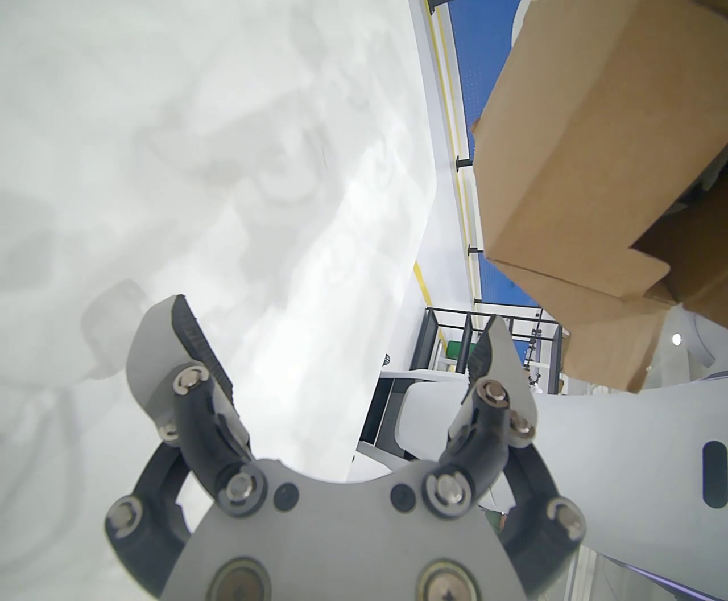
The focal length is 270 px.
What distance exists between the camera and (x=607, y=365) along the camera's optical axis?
10.7cm

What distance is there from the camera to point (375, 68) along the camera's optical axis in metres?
0.31

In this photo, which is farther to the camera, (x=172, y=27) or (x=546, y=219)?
(x=172, y=27)

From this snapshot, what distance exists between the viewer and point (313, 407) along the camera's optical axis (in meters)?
0.28

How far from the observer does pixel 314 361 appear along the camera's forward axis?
10.87 inches

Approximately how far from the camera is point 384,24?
1.035 feet

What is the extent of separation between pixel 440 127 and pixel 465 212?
122.9cm

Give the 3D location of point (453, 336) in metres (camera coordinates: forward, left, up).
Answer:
(3.101, -1.198, -0.364)

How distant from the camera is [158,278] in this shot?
142 mm

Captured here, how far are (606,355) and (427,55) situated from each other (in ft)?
9.26

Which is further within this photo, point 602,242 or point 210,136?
point 210,136

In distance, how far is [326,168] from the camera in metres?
0.26

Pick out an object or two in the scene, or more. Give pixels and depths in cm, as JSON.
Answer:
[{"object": "carton", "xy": [569, 170], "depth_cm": 7.5}]

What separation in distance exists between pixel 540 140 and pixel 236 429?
12.9cm

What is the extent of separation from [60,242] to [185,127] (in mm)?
86

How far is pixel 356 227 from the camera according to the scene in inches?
12.61

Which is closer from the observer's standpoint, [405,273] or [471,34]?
[405,273]

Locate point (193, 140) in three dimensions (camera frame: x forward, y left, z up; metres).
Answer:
(0.149, 0.087, 0.092)
